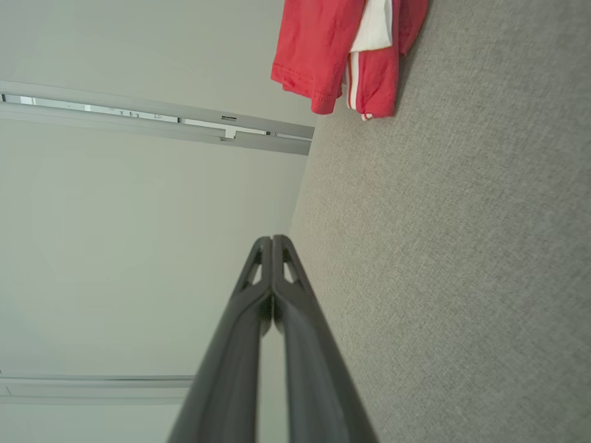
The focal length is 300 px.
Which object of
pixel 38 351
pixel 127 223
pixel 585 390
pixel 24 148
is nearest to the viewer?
pixel 585 390

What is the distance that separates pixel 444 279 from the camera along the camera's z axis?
193mm

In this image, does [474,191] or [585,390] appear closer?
[585,390]

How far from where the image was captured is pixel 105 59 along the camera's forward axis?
59.8 centimetres

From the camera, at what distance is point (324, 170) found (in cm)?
37.7

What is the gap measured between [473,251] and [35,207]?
892 millimetres

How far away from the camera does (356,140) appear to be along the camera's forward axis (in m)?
0.304

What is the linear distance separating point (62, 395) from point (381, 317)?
1.253 meters

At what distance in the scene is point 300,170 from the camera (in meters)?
0.813

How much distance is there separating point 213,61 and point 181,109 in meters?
0.129

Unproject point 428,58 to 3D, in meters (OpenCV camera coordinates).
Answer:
(0.091, -0.112, 0.215)

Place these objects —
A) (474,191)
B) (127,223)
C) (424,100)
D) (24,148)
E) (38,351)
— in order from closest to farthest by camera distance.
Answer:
(474,191), (424,100), (24,148), (127,223), (38,351)

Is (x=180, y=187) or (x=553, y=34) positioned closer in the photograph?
(x=553, y=34)

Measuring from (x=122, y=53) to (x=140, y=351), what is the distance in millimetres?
942

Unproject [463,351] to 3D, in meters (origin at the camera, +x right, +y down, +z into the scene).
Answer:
(0.094, 0.073, 0.180)

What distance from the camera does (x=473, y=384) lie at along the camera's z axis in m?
0.174

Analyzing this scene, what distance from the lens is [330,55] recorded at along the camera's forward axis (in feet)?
0.813

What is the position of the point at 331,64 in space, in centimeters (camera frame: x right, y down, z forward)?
(2.9, -12.9, 25.1)

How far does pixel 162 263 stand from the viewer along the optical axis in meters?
0.865

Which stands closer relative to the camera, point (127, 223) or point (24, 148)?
point (24, 148)

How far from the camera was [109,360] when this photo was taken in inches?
39.76

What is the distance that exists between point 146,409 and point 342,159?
113.6 centimetres

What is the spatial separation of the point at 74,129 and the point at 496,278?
78.3 centimetres
